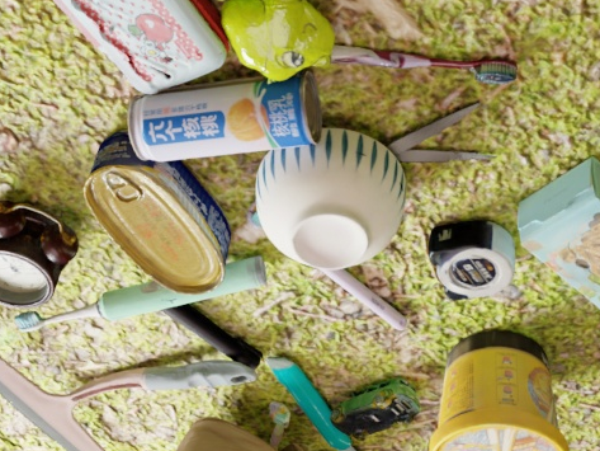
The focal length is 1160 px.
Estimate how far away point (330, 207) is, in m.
0.85
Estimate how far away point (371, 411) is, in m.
1.08
